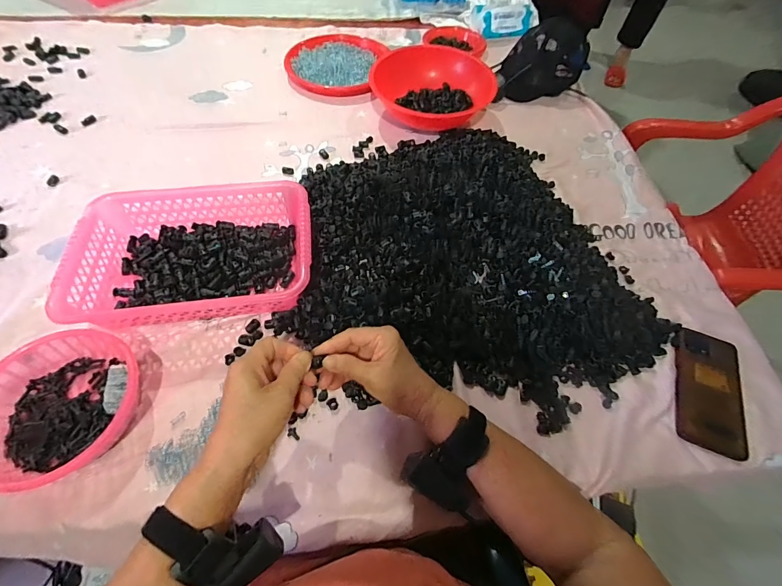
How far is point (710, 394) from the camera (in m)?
0.470
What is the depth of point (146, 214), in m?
0.491
